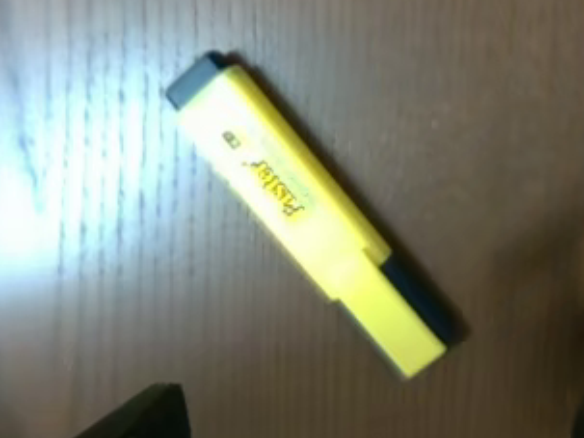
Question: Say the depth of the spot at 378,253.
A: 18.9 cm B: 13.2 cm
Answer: A

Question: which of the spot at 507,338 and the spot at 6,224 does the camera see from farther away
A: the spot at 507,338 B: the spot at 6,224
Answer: B

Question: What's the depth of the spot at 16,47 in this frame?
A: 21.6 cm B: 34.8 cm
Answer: A

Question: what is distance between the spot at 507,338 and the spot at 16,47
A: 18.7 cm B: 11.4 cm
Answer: A

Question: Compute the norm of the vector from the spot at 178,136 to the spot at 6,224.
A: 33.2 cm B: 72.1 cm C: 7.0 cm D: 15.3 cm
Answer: C

